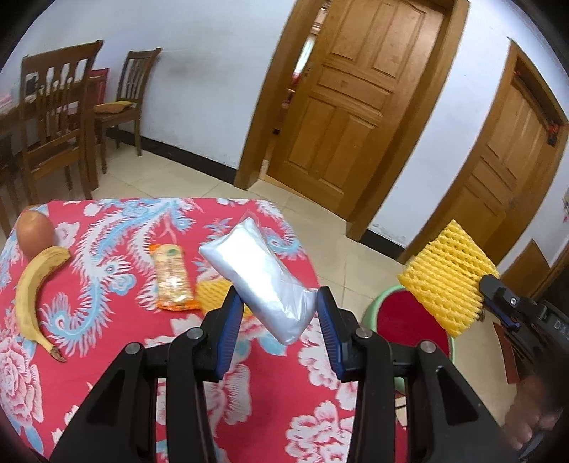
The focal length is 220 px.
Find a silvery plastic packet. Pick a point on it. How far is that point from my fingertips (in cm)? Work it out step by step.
Where the fingertips would meet: pixel (282, 293), depth ≈ 13.1 cm
Silvery plastic packet: pixel (242, 256), depth ≈ 11.1 cm
Forward = object depth - fingertip depth = 11.1 - 13.1 = -2.0 cm
Right of the fingertips ≈ -2.1 cm
Down from the fingertips ≈ -2.5 cm
Distance = √(forward² + right² + down²) = √((-2.0)² + (-2.1)² + (-2.5)²) = 3.8 cm
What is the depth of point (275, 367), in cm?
21.5
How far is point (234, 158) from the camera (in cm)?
143.0
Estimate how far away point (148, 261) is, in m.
0.26
